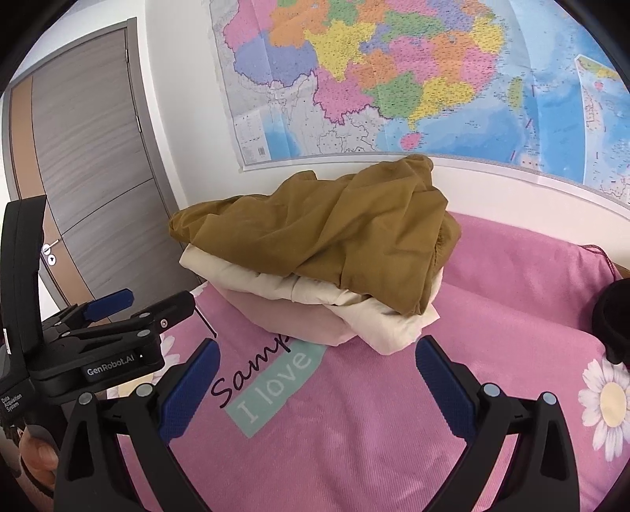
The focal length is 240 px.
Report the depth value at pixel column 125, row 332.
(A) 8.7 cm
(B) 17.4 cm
A
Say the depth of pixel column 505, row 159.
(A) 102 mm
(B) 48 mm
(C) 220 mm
C
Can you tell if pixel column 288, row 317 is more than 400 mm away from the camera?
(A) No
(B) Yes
A
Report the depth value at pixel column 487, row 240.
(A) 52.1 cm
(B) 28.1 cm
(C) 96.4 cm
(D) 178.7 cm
B
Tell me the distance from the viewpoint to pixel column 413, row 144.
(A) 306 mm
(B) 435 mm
A
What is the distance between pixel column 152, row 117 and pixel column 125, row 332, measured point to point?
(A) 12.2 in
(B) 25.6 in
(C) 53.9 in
C
